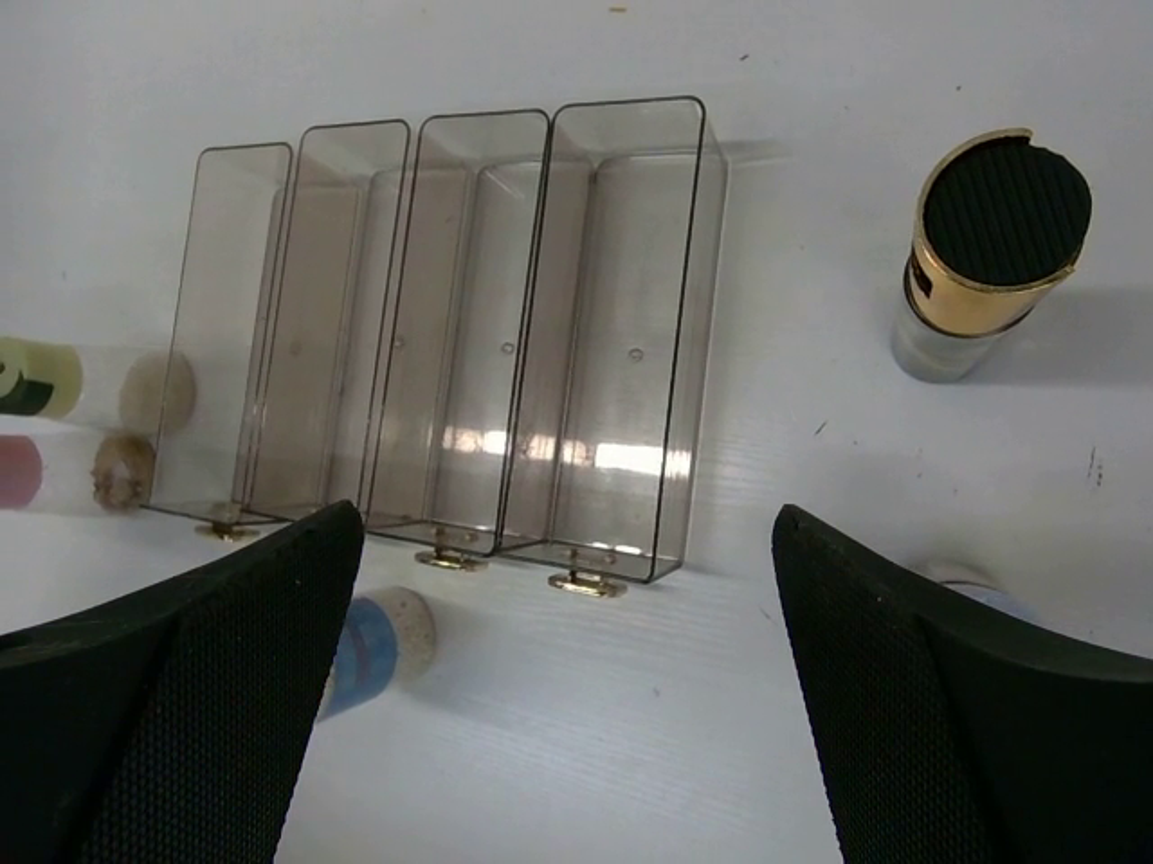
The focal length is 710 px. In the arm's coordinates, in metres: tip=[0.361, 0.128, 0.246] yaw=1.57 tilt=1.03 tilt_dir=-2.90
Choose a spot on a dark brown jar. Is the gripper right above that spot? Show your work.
Dark brown jar: at (986, 243)
Where the gripper would land: (750, 511)
Offset right in the picture ≈ 0.090 m
Offset up in the picture ≈ 0.069 m
Picture right, in the arm's axes = (cos(yaw), sin(yaw)) = (cos(1.57), sin(1.57)) = (0.001, 1.000)
Picture up, in the arm's axes = (-sin(yaw), cos(yaw)) = (-1.000, 0.001)
Move = offset right × picture right + offset up × picture up = 0.090 × (0.001, 1.000) + 0.069 × (-1.000, 0.001) = (-0.069, 0.090) m
Goal = tip + move = (0.361, 0.128) + (-0.069, 0.090) = (0.292, 0.218) m
Length of the move = √((-0.069)² + 0.090²) = 0.113 m
Lined up (within 0.02 m)? 0.113 ≥ 0.02, so no
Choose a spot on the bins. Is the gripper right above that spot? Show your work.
Bins: at (622, 342)
Where the gripper would land: (750, 511)
Offset right in the picture ≈ -0.068 m
Offset up in the picture ≈ 0.092 m
Picture right, in the arm's axes = (cos(yaw), sin(yaw)) = (cos(1.57), sin(1.57)) = (0.001, 1.000)
Picture up, in the arm's axes = (-sin(yaw), cos(yaw)) = (-1.000, 0.001)
Move = offset right × picture right + offset up × picture up = -0.068 × (0.001, 1.000) + 0.092 × (-1.000, 0.001) = (-0.092, -0.068) m
Goal = tip + move = (0.361, 0.128) + (-0.092, -0.068) = (0.269, 0.060) m
Length of the move = √((-0.092)² + (-0.068)²) = 0.114 m
Lined up (within 0.02 m)? 0.114 ≥ 0.02, so no
